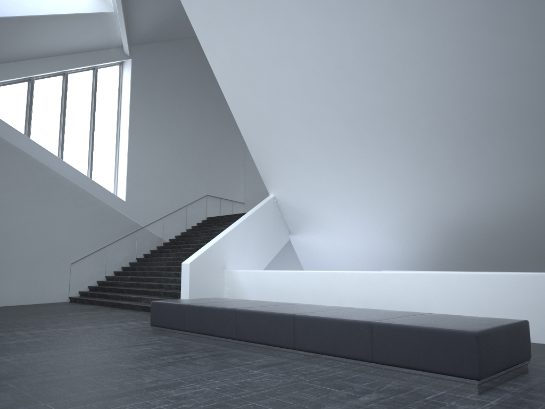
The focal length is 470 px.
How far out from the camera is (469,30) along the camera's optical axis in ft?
25.6

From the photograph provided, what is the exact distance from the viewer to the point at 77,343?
7198 millimetres

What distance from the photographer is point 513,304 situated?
7658 mm

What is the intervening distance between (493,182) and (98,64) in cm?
1454

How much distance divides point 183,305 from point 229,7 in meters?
7.05

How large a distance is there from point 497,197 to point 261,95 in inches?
253

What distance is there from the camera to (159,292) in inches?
524

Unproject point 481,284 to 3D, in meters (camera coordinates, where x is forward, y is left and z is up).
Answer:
(8.05, -3.56, -1.37)

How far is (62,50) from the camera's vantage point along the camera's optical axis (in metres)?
16.1

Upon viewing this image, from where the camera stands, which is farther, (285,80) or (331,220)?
(331,220)

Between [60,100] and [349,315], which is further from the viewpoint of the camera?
[60,100]

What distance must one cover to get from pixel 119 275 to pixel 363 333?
13963 mm

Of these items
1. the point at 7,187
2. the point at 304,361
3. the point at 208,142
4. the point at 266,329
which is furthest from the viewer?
the point at 208,142

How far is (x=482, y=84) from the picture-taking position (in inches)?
332

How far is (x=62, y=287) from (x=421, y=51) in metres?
13.3

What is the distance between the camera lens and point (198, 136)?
2274 centimetres

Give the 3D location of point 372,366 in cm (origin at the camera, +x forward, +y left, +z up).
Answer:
(514, -109, -176)

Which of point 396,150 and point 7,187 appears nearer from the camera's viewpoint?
point 396,150

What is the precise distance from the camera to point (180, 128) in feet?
71.0

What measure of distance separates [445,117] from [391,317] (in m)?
5.32

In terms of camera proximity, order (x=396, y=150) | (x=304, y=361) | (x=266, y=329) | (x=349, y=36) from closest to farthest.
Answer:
(x=304, y=361) < (x=266, y=329) < (x=349, y=36) < (x=396, y=150)

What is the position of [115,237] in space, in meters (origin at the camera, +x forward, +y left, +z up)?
(17.90, 5.95, -1.24)

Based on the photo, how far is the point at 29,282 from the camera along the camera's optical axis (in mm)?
14776
